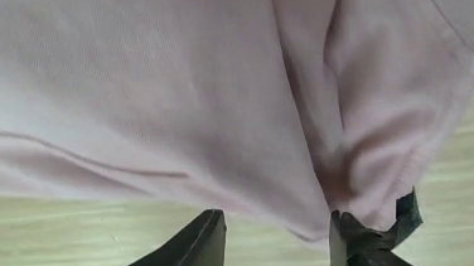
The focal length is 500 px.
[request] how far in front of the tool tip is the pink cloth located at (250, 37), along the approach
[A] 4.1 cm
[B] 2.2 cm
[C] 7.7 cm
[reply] [A]
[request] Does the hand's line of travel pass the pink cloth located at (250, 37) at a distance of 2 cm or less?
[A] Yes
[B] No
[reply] [B]
